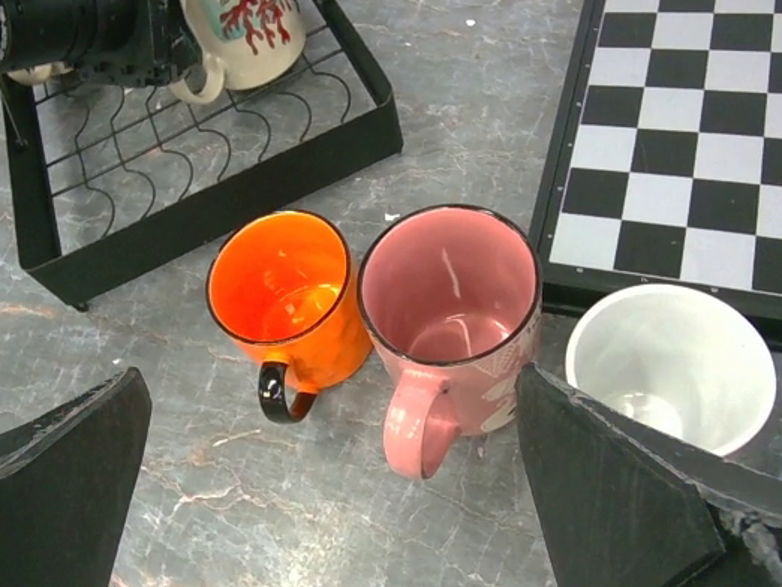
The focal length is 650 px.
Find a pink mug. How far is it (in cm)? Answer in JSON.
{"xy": [448, 277], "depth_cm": 36.8}
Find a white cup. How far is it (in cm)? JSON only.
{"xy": [668, 360], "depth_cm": 33.1}
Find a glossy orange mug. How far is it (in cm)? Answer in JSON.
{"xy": [285, 271], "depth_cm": 43.0}
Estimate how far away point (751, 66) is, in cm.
41.1
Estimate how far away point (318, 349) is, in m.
0.365
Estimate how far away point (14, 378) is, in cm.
49.4
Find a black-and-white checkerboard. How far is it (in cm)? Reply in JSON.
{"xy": [686, 199], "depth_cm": 38.0}
